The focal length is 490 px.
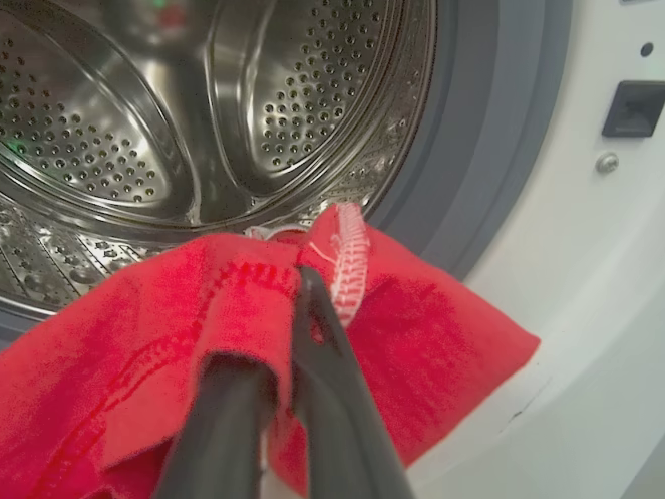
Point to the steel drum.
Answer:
(92, 100)

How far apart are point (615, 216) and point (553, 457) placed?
14.0 cm

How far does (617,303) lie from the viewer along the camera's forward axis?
23.3cm

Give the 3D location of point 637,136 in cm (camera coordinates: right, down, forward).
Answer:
(12.3, -4.6, 20.5)

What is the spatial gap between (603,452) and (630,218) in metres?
0.13

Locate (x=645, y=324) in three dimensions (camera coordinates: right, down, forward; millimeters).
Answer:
(142, 34, 235)

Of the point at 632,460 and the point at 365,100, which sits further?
the point at 365,100

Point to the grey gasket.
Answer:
(503,100)

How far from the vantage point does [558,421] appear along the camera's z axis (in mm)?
268

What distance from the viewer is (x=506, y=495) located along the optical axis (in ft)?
0.96

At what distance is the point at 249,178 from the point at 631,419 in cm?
41.2

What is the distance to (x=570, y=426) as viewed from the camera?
268mm

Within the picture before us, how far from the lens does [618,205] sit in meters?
0.22

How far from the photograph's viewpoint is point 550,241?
0.23 meters

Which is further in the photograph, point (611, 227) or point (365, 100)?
point (365, 100)

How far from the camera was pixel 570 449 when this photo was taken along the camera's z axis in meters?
0.28

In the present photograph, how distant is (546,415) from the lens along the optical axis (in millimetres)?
267

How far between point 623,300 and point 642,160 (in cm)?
6.4
